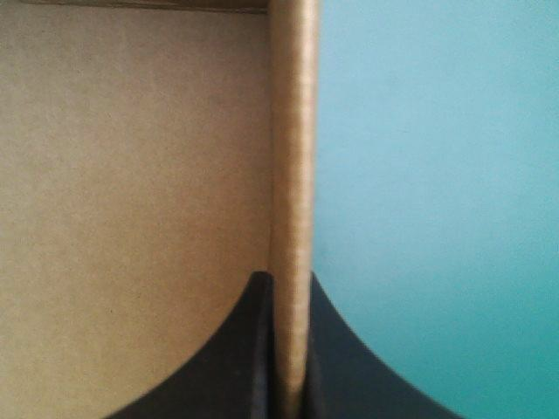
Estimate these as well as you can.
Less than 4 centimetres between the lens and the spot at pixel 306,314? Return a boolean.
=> false
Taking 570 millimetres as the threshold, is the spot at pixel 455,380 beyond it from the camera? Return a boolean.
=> false
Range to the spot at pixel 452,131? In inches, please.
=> 9.1 inches
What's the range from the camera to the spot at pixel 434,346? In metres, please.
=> 0.233 metres
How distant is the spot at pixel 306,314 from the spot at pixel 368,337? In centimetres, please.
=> 16.4 centimetres
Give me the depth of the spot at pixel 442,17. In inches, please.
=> 9.1 inches
